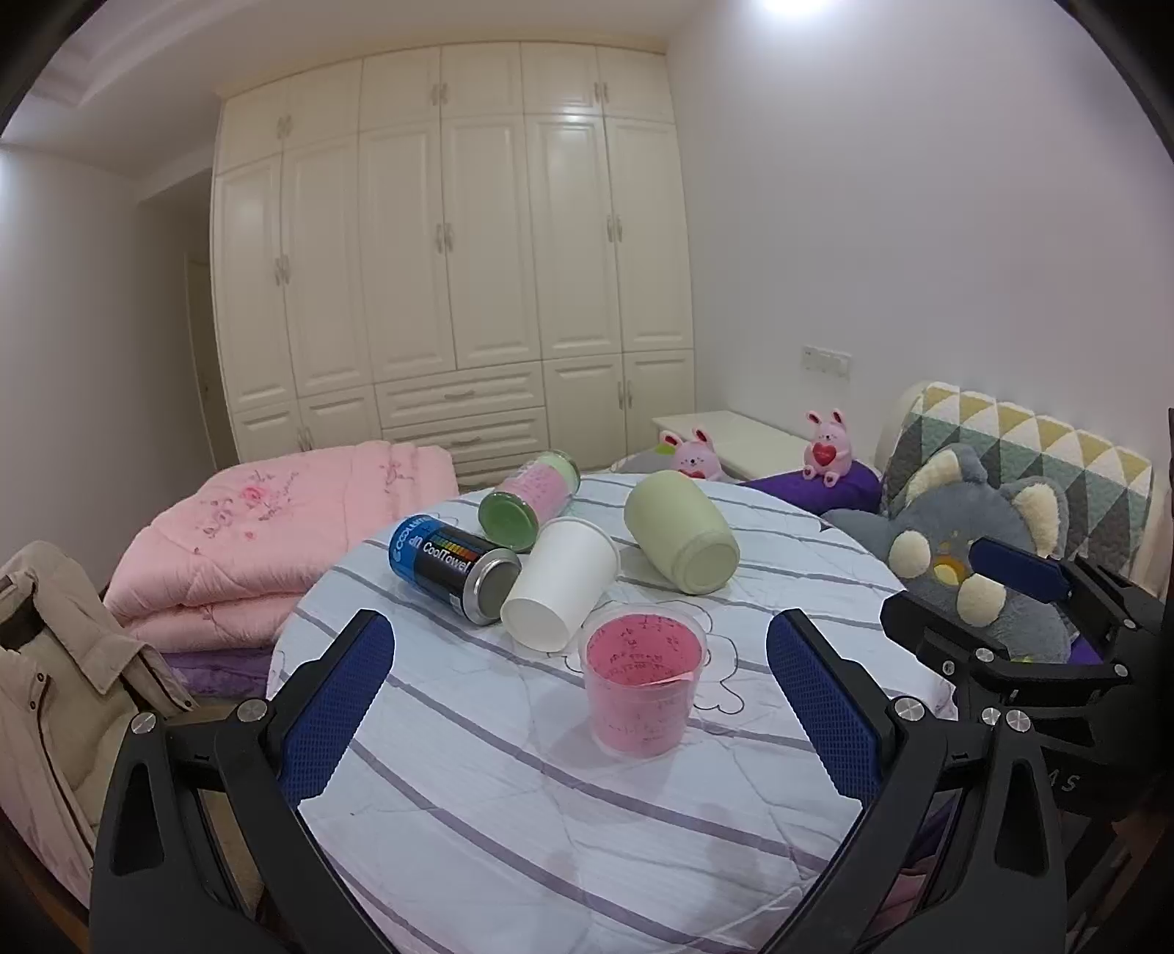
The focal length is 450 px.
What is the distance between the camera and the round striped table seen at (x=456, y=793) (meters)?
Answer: 0.190 meters, roughly.
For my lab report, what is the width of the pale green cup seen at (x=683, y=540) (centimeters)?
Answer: The pale green cup seen at (x=683, y=540): about 7.1 centimeters.
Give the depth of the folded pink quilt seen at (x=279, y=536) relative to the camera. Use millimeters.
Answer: I'd estimate 828 millimeters.
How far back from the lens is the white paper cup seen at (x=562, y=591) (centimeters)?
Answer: 29.5 centimeters from the camera.
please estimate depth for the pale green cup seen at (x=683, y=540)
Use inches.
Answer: Maybe 13.4 inches.
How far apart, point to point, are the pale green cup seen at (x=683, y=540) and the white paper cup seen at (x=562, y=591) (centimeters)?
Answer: Close to 10.5 centimeters.
